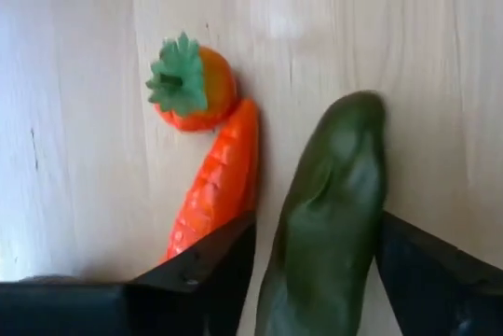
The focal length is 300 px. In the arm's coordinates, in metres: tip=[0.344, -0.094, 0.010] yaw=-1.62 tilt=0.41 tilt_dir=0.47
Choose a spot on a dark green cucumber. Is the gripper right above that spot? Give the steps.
Dark green cucumber: pixel (329, 224)
Going straight down, the gripper lands at: (317, 224)
Offset right in the image: about 0.006 m
Offset up in the image: about 0.002 m
Image right, in the arm's axes = (cos(yaw), sin(yaw)) = (cos(-1.62), sin(-1.62)) = (-0.049, -0.999)
Image up, in the arm's axes = (-sin(yaw), cos(yaw)) = (0.999, -0.049)
Move = offset right * image right + offset up * image up = 0.006 * (-0.049, -0.999) + 0.002 * (0.999, -0.049) = (0.002, -0.006) m
Target = tip + move = (0.344, -0.094) + (0.002, -0.006) = (0.346, -0.100) m
Distance to move = sqrt(0.002^2 + (-0.006)^2) = 0.006 m
Lined up (within 0.02 m)? 0.006 < 0.02, so yes
